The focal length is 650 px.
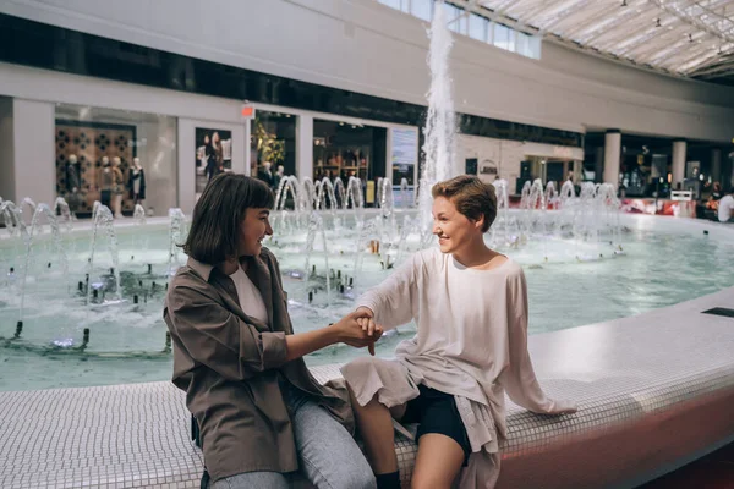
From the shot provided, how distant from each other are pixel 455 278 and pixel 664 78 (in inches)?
1640

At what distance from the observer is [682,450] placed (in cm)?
274

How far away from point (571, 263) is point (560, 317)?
13.4 feet

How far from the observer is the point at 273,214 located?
56.2 feet

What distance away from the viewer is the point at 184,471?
1.78 meters

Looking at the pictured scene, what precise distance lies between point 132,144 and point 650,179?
41.7 meters

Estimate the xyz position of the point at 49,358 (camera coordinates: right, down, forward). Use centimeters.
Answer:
(-214, 77, 439)

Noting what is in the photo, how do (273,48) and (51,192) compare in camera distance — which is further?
(273,48)

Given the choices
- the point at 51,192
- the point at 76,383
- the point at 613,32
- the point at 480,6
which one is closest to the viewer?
the point at 76,383

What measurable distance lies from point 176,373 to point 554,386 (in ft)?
5.06

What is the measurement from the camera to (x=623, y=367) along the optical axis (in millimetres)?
2930

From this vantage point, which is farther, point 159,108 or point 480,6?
point 480,6

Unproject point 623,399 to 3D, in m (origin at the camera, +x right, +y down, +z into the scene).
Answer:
(0.98, 0.59, 2.48)

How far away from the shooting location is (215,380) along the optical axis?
176cm

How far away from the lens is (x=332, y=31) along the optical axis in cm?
2066

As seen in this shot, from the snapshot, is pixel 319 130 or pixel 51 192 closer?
pixel 51 192

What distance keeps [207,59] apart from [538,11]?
15.7 metres

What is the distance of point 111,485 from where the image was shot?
1.70 metres

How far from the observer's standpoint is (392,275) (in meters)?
2.22

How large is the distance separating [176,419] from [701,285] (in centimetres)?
764

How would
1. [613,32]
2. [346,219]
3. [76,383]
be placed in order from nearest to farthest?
[76,383] → [346,219] → [613,32]

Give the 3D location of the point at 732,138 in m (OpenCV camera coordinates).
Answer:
(25.32, -7.34, 45.19)

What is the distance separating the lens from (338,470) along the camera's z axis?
171 centimetres
